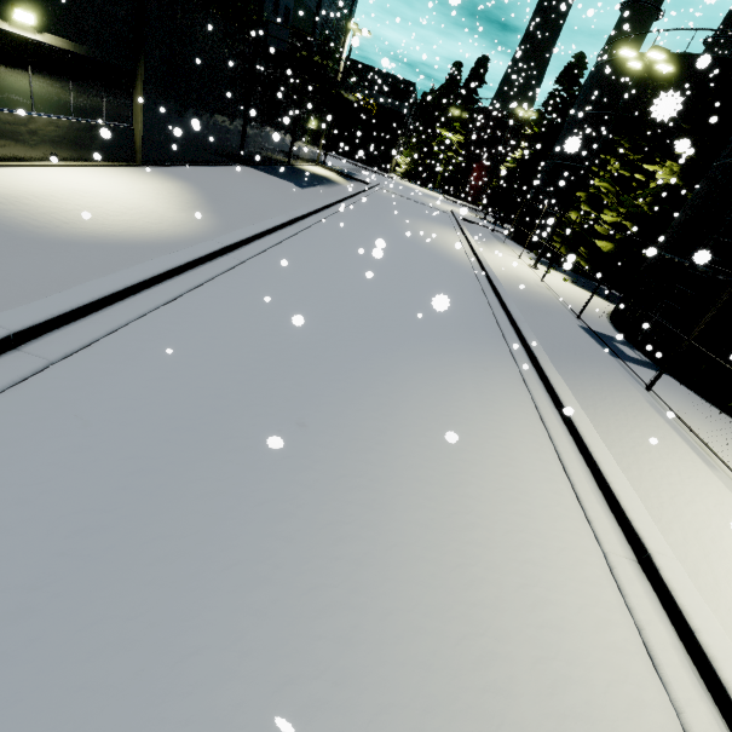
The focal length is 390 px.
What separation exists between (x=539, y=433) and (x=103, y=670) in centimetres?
604

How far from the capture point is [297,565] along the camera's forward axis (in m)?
3.17

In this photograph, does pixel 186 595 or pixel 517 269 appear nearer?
pixel 186 595

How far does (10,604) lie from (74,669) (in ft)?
2.01

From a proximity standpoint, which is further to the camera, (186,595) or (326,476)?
(326,476)

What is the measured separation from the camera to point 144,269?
622 cm

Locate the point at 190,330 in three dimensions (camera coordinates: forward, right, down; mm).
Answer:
(5681, -2561, -509)

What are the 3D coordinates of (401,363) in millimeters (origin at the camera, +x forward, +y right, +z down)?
(6925, 629, -39)

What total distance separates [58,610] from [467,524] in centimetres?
350

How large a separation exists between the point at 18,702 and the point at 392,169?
2757 inches

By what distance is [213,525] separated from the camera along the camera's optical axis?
3.25 metres

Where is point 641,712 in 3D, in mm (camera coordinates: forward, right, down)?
(3020, 2201, 2761)

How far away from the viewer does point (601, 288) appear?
79.4ft

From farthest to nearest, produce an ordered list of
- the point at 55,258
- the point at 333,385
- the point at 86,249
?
the point at 86,249
the point at 55,258
the point at 333,385

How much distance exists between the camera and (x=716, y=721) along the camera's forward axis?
10.0 ft

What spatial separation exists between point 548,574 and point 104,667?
380cm

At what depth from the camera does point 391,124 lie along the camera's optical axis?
5293 centimetres

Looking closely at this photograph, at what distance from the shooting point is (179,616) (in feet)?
8.59

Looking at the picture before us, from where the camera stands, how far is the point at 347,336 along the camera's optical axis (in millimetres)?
7159

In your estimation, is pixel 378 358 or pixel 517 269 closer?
pixel 378 358

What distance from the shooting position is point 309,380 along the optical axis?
554 cm

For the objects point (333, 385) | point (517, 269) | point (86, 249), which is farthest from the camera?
point (517, 269)

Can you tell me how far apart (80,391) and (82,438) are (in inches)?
28.6
